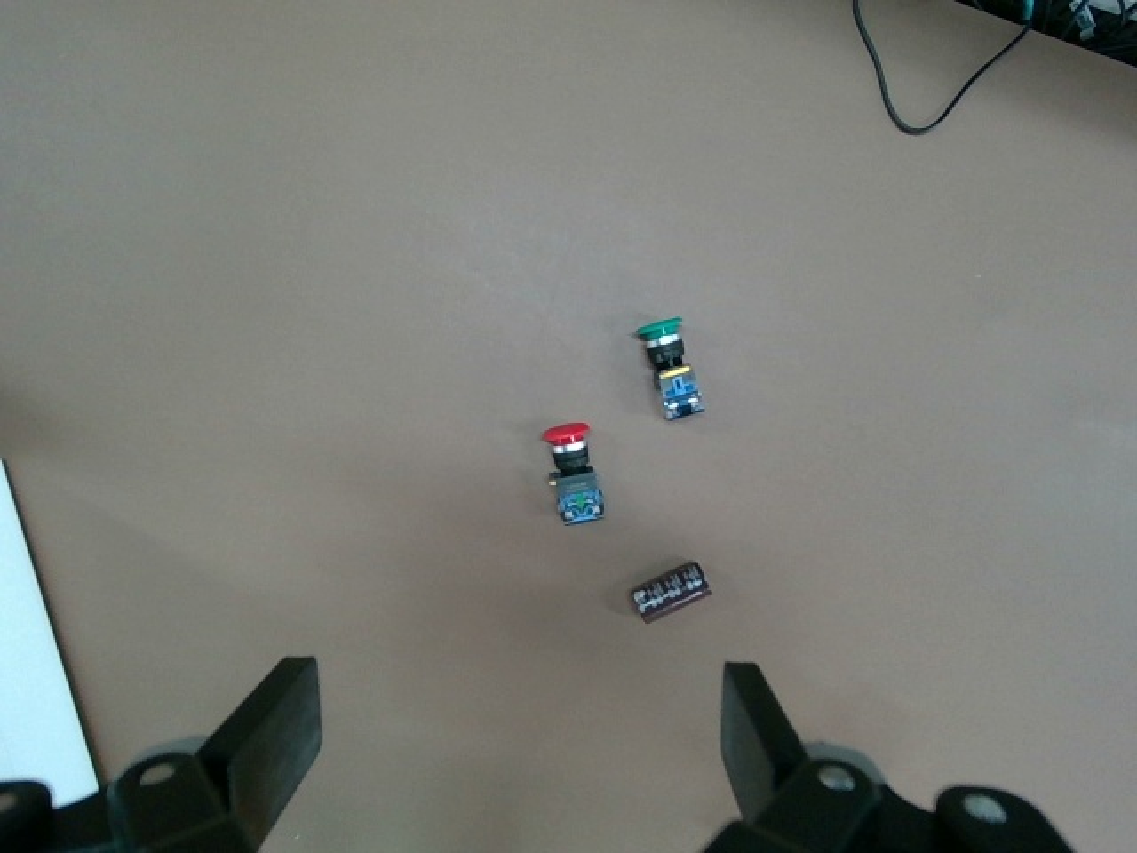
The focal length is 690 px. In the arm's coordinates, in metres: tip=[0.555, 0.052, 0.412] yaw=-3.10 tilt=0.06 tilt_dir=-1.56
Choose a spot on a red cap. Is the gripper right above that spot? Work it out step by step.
Red cap: pixel (565, 434)
Where the gripper would land: (554, 473)
Gap right in the picture ≈ 0.009 m
Gap up in the picture ≈ 0.033 m
Picture right, in the arm's axes = (cos(yaw), sin(yaw)) = (cos(-3.10), sin(-3.10)) = (-0.999, -0.042)
Picture up, in the arm's axes = (-sin(yaw), cos(yaw)) = (0.042, -0.999)
Move = gap right * picture right + gap up * picture up = 0.009 * (-0.999, -0.042) + 0.033 * (0.042, -0.999) = (-0.008, -0.033) m
Target = tip + move = (0.555, 0.052) + (-0.008, -0.033) = (0.547, 0.019) m
Length of the move = sqrt((-0.008)^2 + (-0.033)^2) = 0.034 m
Lined up (within 0.02 m)? 0.034 >= 0.02, so no
